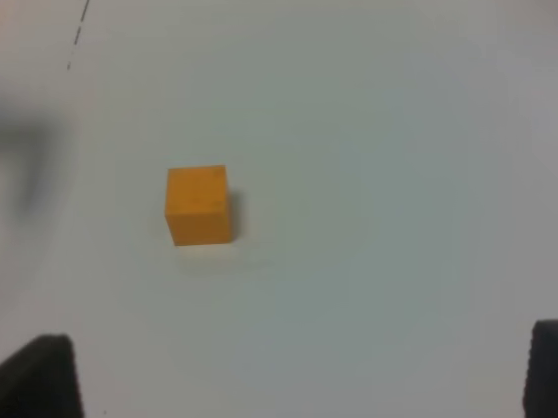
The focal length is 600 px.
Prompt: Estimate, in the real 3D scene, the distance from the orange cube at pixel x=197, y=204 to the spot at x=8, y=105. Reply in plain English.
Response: roughly 23 centimeters

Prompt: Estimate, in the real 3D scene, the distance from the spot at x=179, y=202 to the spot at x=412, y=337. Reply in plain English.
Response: roughly 16 centimeters

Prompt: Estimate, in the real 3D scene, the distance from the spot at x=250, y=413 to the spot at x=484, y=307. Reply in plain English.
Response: roughly 16 centimeters

